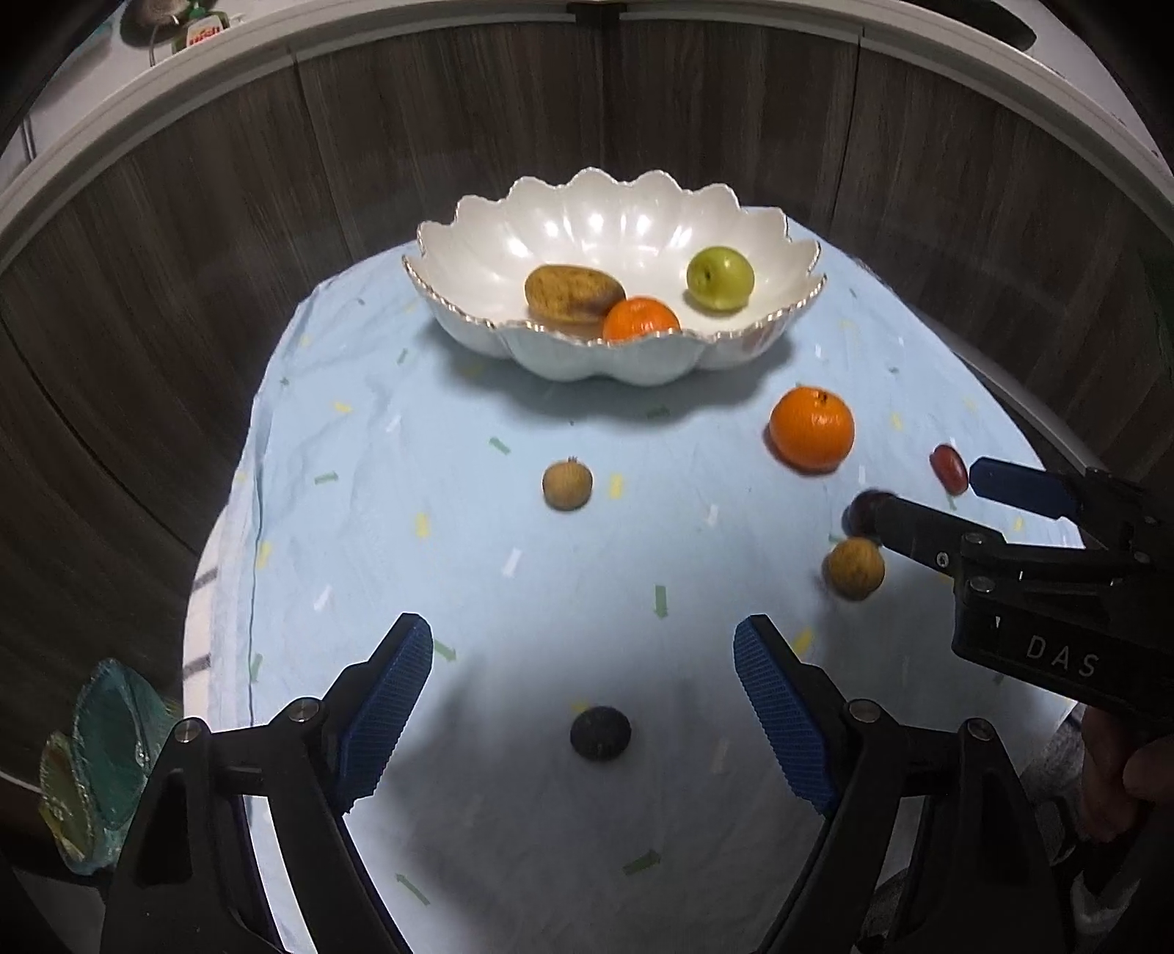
Which is physically smaller: the green apple, or the small tan fruit @ 564,481?
small tan fruit
The green apple won't move. To reach it, does the dark round fruit @ 601,733 go up or down in the image?
up
The small tan fruit @ 564,481 is the goal: which vertical direction on screen gets the green apple there?
down
If the robot picked up the white scalloped bowl @ 642,230 and set it down at the small tan fruit @ 564,481, would the object move farther from the camera or closer to the camera?
closer
